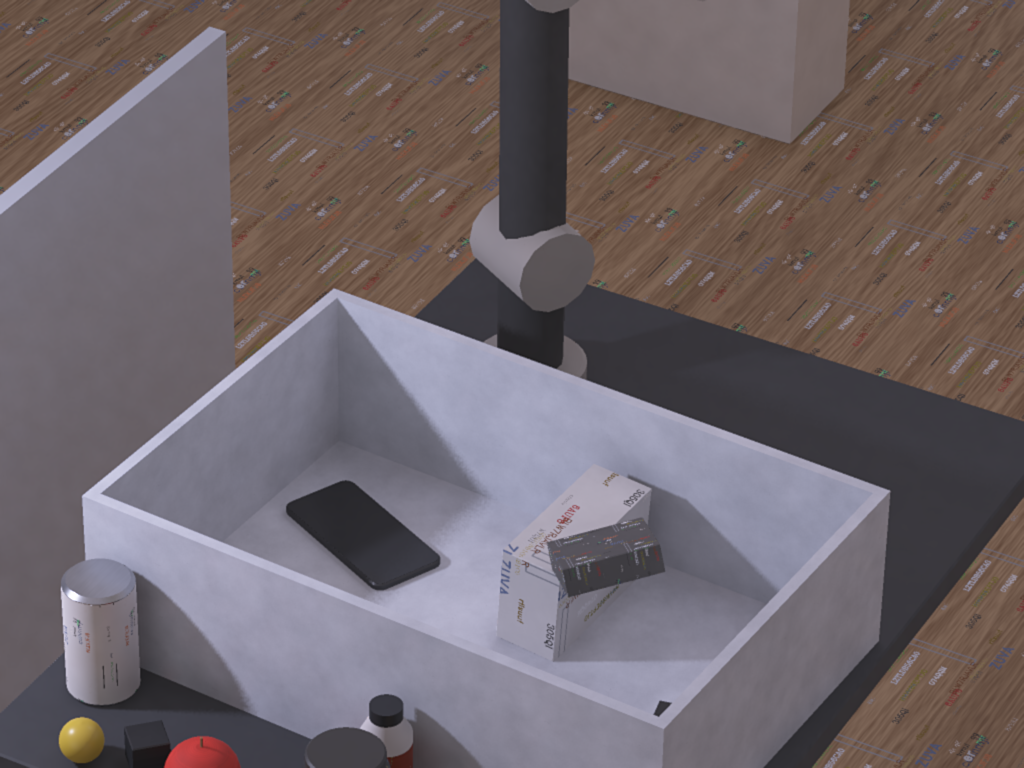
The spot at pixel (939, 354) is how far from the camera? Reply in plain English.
I'd say 550cm.
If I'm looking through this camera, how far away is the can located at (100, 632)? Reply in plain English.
I'd estimate 382cm.
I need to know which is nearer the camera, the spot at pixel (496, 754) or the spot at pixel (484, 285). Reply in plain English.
The spot at pixel (496, 754), I think.
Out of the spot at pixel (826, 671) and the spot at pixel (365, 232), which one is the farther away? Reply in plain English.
It's the spot at pixel (365, 232).
